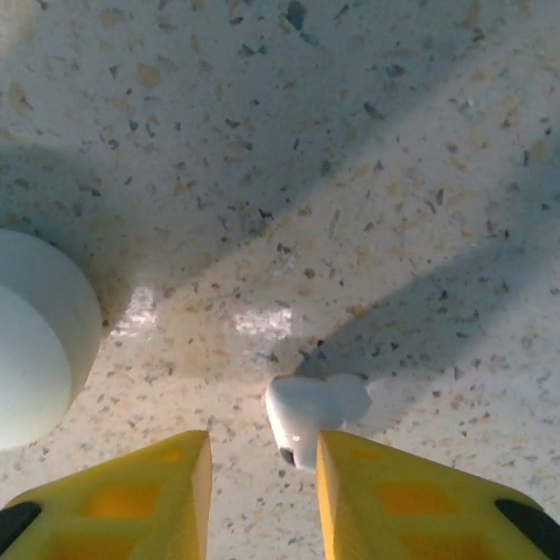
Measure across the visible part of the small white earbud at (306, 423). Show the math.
Real size ≈ 2.0 cm
Endpoints: (271, 424), (355, 422)
Apparent size = √((355 − 271)² + (424 − 422)²) = 84 px
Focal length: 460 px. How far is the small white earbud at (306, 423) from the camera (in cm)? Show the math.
Distance from the camera = focal length × real size / apparent size = 460 × 2.0 / 84 = 11.0 cm
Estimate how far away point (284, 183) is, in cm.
8.7
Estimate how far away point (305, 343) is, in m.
0.103
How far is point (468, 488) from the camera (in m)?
0.066
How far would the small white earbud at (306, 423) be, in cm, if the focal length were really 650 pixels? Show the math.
Distance from the camera = focal length × real size / apparent size = 650 × 2.0 / 84 = 15.5 cm
